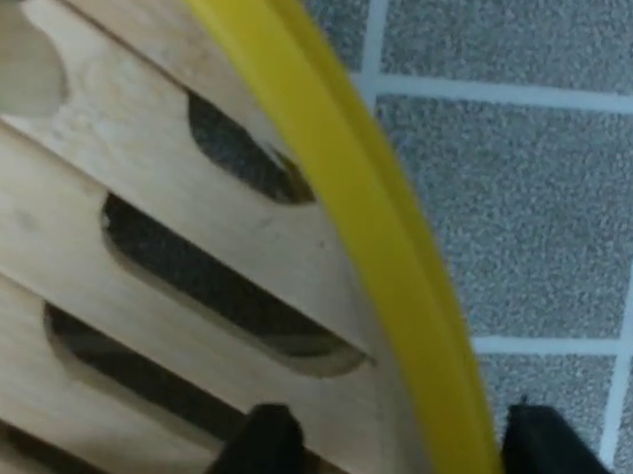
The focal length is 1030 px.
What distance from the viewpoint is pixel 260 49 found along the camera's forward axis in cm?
7.3

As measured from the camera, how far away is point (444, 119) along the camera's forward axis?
14.1 cm

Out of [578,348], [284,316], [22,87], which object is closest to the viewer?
[22,87]

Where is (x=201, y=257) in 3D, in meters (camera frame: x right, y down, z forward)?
(-0.014, 0.002, 0.129)

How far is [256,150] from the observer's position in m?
0.119

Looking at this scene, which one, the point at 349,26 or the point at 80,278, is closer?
the point at 80,278

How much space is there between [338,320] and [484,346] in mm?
40

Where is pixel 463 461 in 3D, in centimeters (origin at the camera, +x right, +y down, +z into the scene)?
(1.2, 1.9, 8.6)

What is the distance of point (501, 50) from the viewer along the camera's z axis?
0.457 feet

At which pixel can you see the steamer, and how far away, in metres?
(330, 143), 0.076 metres

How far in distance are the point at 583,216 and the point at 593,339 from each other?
0.064 feet

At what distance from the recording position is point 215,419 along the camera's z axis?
4.90 inches

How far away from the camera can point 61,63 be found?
0.105 m

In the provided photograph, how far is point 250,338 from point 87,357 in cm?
1.9

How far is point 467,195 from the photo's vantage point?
14.4cm

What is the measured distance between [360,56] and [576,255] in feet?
0.145

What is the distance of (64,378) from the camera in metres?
0.115
